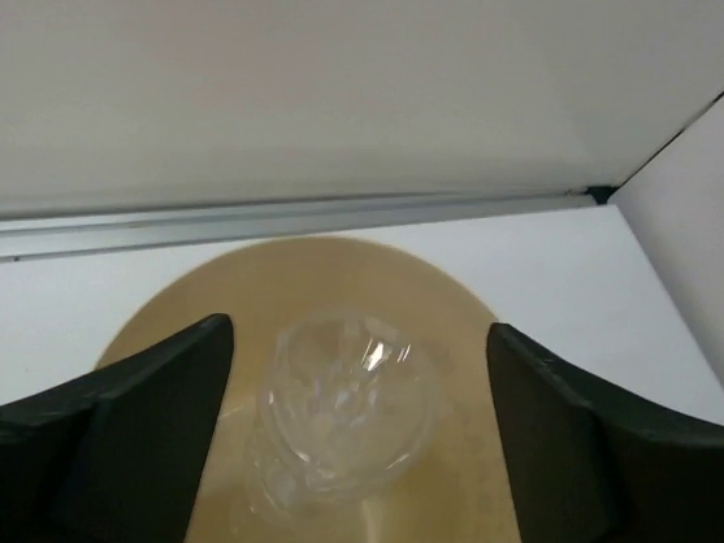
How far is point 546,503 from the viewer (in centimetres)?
9.7

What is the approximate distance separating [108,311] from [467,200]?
0.44 metres

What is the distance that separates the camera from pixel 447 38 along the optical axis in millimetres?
434

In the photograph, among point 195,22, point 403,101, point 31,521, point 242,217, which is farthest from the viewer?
point 242,217

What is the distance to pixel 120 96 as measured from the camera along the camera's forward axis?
0.41m

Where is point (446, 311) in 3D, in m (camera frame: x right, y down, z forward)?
(0.049, 0.023, 0.296)

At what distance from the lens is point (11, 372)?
42.3cm

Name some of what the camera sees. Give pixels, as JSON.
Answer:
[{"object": "clear bottle", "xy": [349, 392]}]

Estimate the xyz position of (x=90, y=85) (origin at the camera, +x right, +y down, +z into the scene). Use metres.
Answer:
(-0.205, -0.141, 0.390)

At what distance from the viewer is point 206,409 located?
0.13 m

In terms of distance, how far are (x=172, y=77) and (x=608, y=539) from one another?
16.68 inches

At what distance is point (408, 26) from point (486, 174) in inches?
10.80

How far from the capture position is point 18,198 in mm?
479

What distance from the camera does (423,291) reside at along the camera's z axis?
0.974 feet

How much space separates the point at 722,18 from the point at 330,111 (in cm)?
40.2

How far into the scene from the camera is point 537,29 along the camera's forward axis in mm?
448

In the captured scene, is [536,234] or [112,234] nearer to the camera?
[112,234]
